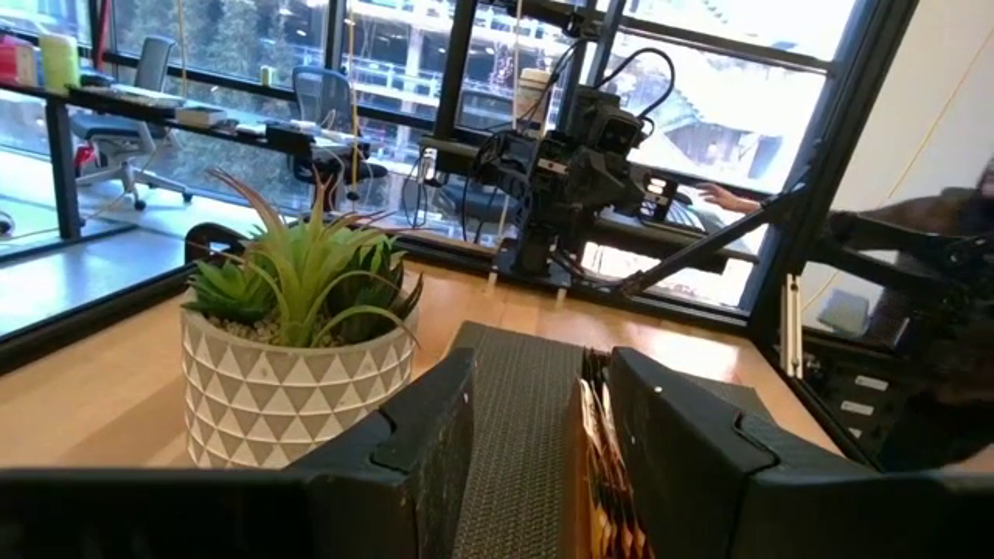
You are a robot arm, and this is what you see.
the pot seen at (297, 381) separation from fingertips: 20cm
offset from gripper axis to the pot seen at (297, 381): left: 12cm, then down: 8cm
